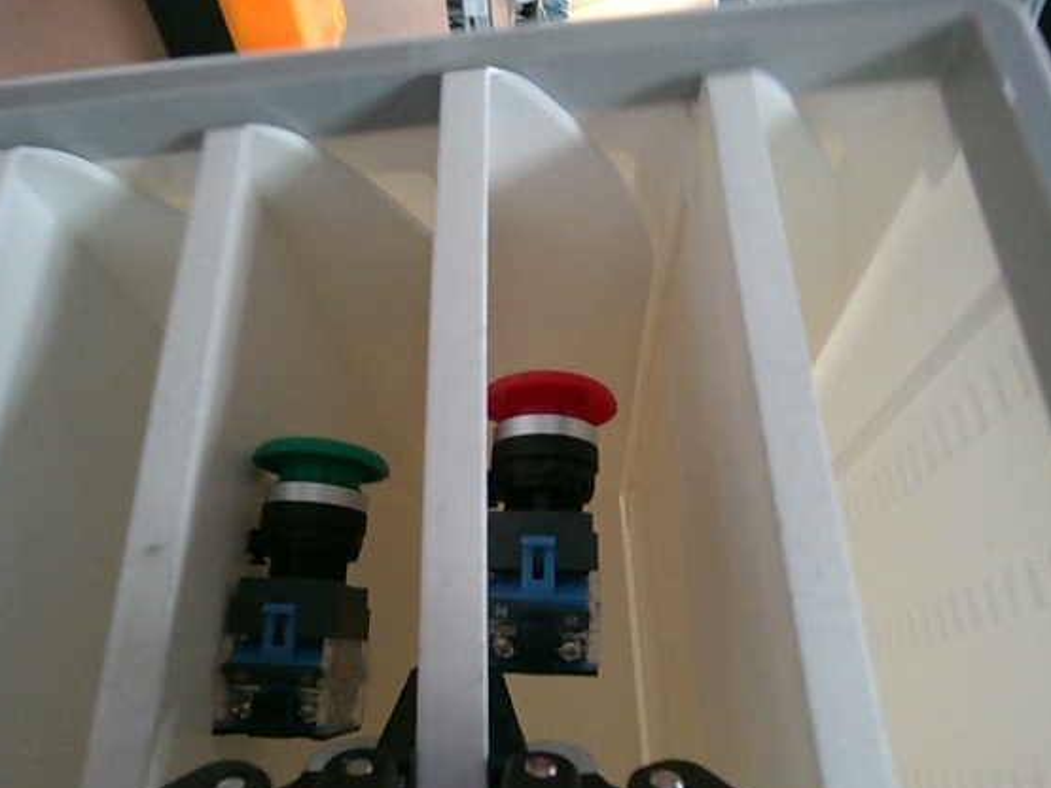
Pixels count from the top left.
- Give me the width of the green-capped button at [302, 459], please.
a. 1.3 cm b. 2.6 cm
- a
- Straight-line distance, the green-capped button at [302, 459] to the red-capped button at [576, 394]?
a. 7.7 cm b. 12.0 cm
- a
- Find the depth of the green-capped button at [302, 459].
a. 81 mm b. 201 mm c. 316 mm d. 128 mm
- b
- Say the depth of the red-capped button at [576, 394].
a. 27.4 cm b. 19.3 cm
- b
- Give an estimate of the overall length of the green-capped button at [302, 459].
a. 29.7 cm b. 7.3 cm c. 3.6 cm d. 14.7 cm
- c
